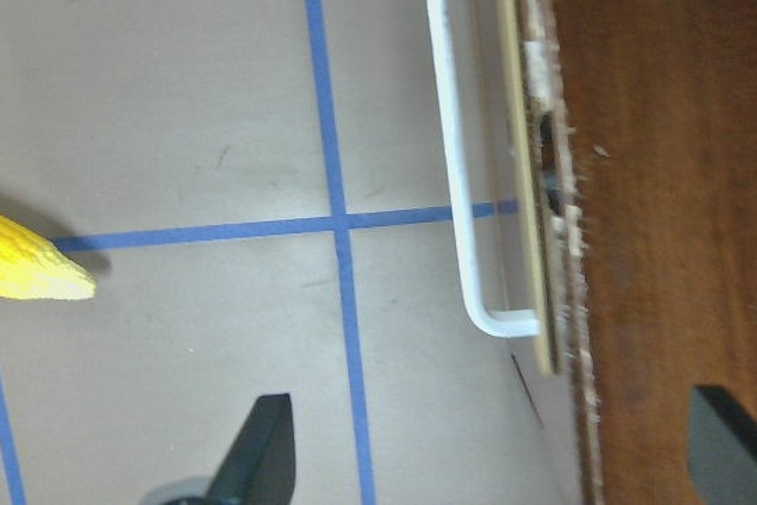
How far away along the pointing direction is the corn from the gripper fingertips?
(A) 21.4 centimetres
(B) 10.5 centimetres
(C) 15.0 centimetres
(D) 30.4 centimetres
=> (A) 21.4 centimetres
how much do we shift the wrist sideways to center the fingers on the corn
(A) 25.2 centimetres to the right
(B) 25.2 centimetres to the left
=> (B) 25.2 centimetres to the left
